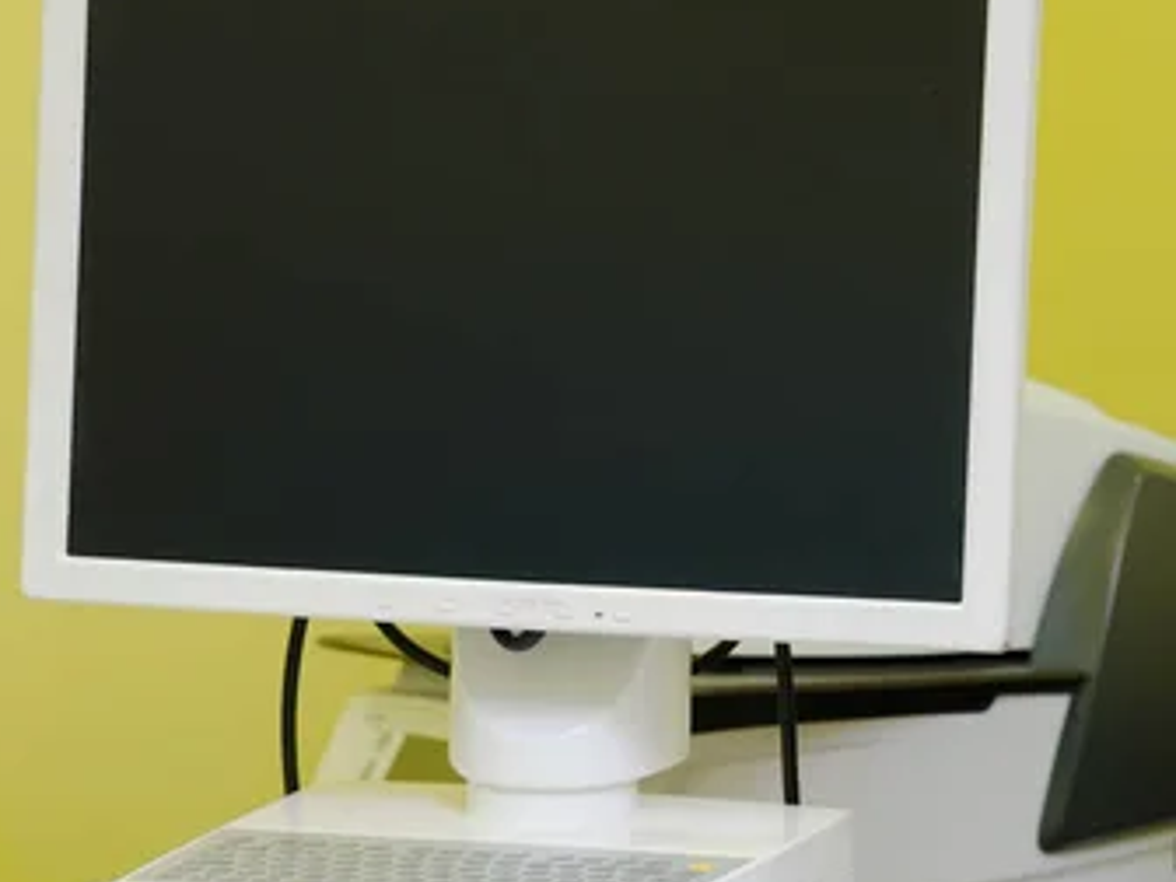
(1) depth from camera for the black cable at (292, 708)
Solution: around 188.1 centimetres
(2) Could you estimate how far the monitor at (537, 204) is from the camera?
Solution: around 168.1 centimetres
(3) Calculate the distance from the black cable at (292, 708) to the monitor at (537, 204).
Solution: around 29.7 centimetres
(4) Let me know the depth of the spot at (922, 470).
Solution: around 166.2 centimetres
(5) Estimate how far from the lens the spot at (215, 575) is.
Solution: around 171.9 centimetres
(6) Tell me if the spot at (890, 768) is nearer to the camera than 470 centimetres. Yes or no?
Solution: yes
